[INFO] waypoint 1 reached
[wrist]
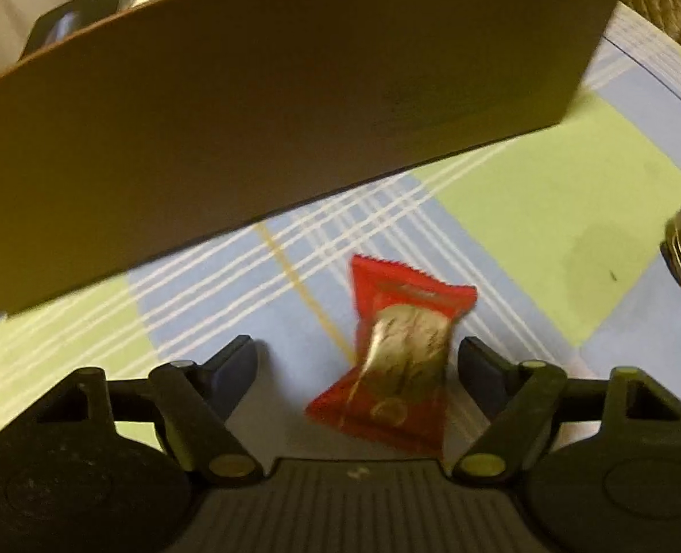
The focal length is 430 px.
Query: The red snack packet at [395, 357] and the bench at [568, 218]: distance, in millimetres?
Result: 114
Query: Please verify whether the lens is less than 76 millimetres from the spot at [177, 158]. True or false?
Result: False.
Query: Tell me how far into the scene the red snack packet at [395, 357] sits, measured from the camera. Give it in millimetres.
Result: 155
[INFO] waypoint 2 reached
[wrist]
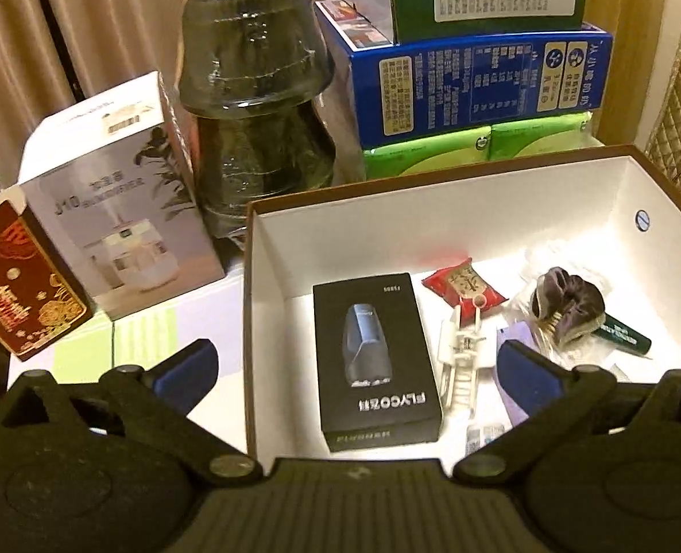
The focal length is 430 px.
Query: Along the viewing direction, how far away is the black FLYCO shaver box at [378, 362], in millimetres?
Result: 292
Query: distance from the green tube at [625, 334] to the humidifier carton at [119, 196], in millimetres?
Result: 432
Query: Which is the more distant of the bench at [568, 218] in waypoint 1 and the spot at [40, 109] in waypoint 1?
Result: bench at [568, 218] in waypoint 1
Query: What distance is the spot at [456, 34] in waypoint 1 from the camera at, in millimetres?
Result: 130
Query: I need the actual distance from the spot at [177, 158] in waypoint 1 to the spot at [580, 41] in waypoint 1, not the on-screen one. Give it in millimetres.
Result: 180
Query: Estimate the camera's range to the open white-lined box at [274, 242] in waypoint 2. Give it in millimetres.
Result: 342
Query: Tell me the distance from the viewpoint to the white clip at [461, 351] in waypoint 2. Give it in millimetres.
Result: 294
